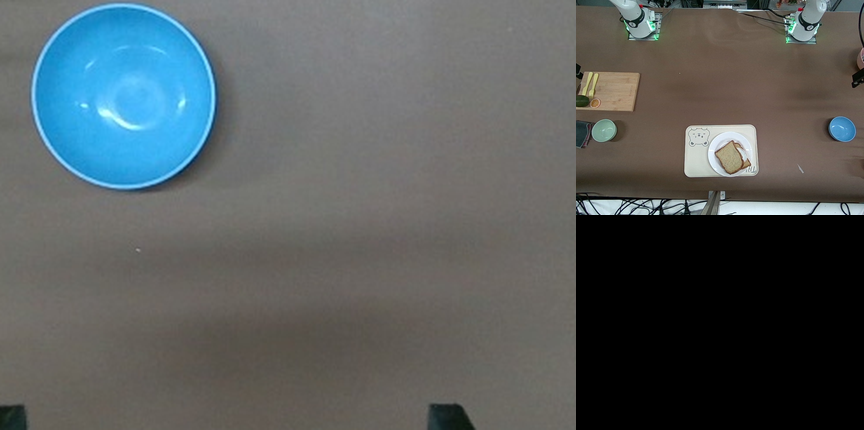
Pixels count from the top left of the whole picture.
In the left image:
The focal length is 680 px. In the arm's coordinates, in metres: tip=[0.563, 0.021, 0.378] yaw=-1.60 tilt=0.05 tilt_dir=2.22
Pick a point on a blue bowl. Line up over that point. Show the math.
Blue bowl: at (126, 94)
Where the gripper would land: (280, 183)
Offset right in the image ~ -0.121 m
Offset up in the image ~ 0.073 m
Image right, in the arm's axes = (cos(yaw), sin(yaw)) = (cos(-1.60), sin(-1.60)) = (-0.029, -1.000)
Image up, in the arm's axes = (-sin(yaw), cos(yaw)) = (1.000, -0.029)
Move = offset right * image right + offset up * image up = -0.121 * (-0.029, -1.000) + 0.073 * (1.000, -0.029) = (0.077, 0.119) m
Target = tip + move = (0.563, 0.021) + (0.077, 0.119) = (0.640, 0.140) m
Length of the move = sqrt(0.077**2 + 0.119**2) = 0.142 m
Lined up already (within 0.02 m)? 0.142 >= 0.02, so no
